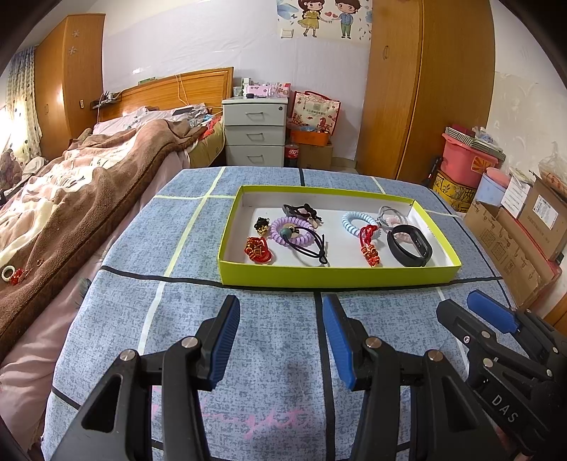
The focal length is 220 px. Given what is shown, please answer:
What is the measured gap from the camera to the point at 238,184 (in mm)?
367

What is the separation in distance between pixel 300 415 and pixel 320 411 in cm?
1.5

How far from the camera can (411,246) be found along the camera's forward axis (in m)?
0.263

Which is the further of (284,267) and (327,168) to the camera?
(327,168)

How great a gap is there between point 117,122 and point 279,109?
1.379 metres

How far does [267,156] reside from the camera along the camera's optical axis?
1.348 meters

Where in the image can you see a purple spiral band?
(289, 231)

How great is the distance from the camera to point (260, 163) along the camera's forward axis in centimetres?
137.6

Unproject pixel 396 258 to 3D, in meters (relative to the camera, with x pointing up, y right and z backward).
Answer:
(-0.017, 0.143, -0.242)

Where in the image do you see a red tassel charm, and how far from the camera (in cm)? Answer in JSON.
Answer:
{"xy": [369, 245], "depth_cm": 23.9}

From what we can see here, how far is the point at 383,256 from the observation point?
24.6cm

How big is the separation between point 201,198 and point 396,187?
38.3 centimetres

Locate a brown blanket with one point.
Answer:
(71, 199)

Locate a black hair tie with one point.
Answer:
[310, 245]

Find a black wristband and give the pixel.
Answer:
(409, 246)

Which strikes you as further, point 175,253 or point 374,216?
point 374,216

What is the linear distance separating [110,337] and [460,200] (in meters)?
1.322

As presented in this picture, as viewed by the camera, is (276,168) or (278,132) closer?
(276,168)

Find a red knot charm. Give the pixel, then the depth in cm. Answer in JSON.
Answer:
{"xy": [258, 250], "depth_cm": 23.0}

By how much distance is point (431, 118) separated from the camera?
75.7 centimetres

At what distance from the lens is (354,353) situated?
7.0 centimetres

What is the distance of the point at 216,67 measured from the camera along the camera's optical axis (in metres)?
1.265

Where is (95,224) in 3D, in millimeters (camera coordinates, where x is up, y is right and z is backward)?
(48, -448, -389)
